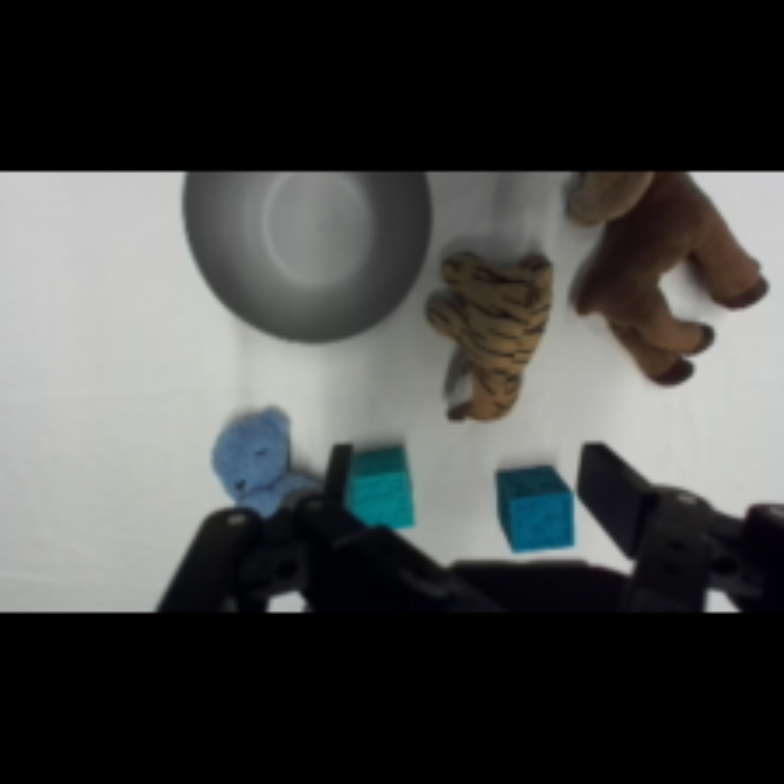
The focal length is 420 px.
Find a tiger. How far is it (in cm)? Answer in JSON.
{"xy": [498, 316], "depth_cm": 31.3}
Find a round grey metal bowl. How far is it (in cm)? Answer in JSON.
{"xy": [306, 257], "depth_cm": 36.1}
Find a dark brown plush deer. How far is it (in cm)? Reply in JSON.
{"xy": [656, 222], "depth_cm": 30.8}
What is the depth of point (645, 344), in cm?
35.4
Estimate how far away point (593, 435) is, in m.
0.407
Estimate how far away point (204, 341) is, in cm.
38.5
